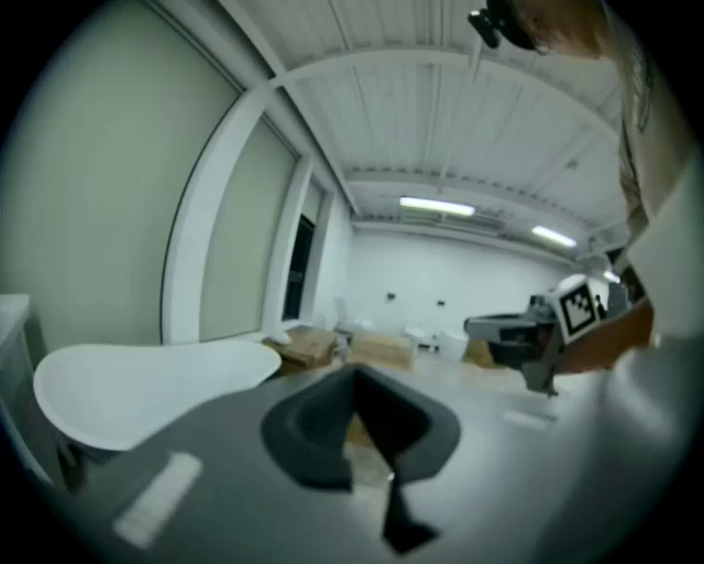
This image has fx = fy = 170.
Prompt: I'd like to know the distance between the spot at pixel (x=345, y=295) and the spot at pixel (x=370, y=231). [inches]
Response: 63.8 inches

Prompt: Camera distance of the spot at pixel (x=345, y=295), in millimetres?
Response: 3844 millimetres

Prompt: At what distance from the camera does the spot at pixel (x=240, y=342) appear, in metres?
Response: 1.102 metres

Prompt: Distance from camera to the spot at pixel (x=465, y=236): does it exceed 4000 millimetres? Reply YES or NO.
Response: NO

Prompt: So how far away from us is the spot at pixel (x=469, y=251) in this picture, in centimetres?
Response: 326.0 centimetres

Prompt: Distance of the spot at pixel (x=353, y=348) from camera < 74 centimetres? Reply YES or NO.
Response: NO

